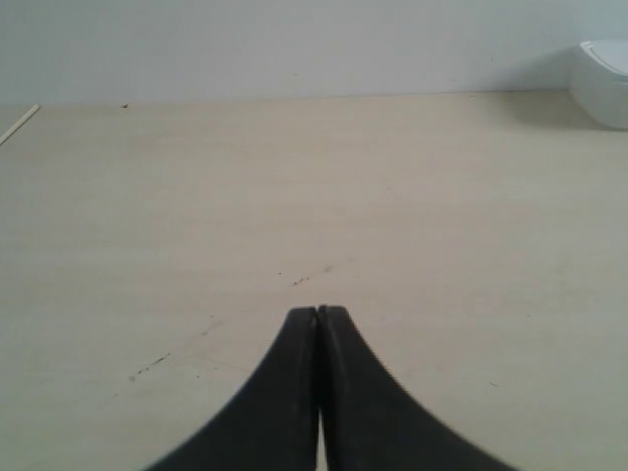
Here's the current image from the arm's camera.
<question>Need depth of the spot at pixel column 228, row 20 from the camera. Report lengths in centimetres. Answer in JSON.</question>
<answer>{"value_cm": 60.6}</answer>
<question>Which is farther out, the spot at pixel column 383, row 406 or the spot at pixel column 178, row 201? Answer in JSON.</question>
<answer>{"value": "spot at pixel column 178, row 201"}</answer>
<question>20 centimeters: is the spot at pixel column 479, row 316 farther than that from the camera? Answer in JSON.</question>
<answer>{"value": true}</answer>
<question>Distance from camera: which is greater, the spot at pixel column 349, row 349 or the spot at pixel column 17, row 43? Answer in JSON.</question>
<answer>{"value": "spot at pixel column 17, row 43"}</answer>
